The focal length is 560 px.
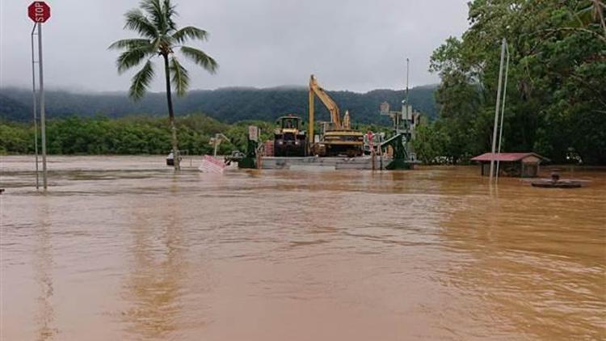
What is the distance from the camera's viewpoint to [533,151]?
30.9 m

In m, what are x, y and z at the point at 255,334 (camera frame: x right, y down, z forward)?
(-0.32, 1.11, 3.80)

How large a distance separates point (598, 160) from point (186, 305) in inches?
1307

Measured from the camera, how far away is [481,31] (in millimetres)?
23719

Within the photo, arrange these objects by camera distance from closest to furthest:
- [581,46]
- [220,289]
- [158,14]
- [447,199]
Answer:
1. [220,289]
2. [447,199]
3. [581,46]
4. [158,14]

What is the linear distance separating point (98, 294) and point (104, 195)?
9.58 m

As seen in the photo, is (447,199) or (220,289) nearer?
(220,289)

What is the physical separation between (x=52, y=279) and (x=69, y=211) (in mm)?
5619

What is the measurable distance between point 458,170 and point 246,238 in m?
25.0

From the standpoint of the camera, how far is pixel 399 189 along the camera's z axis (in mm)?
16406

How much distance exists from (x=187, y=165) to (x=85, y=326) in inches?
1451

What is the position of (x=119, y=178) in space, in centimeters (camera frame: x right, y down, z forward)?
(-698, 32, 2142)

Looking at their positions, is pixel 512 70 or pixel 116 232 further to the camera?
pixel 512 70

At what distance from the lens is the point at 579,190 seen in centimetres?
1595

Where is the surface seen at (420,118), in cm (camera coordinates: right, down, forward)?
(985, -437, 4725)

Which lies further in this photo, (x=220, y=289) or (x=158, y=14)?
(x=158, y=14)

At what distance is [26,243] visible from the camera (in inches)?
282

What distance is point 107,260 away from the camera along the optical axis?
612 centimetres

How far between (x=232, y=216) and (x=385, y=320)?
6.05m

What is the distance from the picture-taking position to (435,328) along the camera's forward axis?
3914 mm

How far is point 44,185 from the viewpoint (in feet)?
50.2

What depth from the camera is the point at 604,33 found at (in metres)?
17.8

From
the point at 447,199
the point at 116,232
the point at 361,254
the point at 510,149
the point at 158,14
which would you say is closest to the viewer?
the point at 361,254
